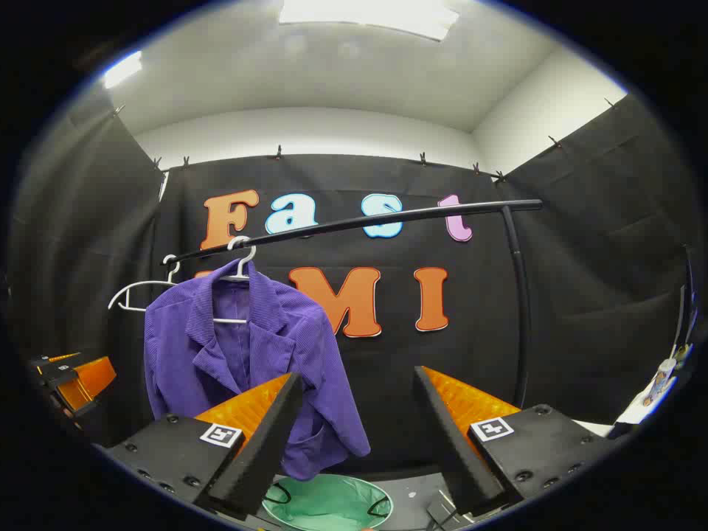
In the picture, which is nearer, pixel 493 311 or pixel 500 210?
pixel 500 210

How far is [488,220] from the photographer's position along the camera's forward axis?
1.239 m

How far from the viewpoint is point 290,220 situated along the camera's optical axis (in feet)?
3.482

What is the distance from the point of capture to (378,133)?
1.992 meters

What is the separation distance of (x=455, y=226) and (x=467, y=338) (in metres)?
0.667

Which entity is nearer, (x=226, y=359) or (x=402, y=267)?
(x=226, y=359)

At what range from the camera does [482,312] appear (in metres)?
1.062

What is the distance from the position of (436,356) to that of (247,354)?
0.843m

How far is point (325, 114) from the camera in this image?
197.8cm

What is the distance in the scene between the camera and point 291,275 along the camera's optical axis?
980mm

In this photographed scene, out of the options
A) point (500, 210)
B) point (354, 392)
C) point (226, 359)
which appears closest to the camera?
point (500, 210)

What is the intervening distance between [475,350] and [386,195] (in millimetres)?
1015

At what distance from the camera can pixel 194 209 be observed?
1004 millimetres

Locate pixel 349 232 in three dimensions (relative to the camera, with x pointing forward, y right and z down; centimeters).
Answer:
(107.8, -2.2, -17.2)

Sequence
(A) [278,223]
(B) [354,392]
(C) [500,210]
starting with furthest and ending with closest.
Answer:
(A) [278,223], (B) [354,392], (C) [500,210]

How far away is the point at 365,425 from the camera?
2.722 feet

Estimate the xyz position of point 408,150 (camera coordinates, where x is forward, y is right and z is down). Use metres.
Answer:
(1.992, 0.532, -1.270)

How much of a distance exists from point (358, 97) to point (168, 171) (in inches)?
78.19

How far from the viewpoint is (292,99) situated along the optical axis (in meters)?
1.818

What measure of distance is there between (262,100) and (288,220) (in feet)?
6.436

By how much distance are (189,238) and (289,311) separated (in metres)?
0.866

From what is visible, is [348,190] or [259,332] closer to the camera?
[259,332]

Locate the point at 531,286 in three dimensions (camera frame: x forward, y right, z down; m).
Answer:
(1.091, 1.038, 0.132)
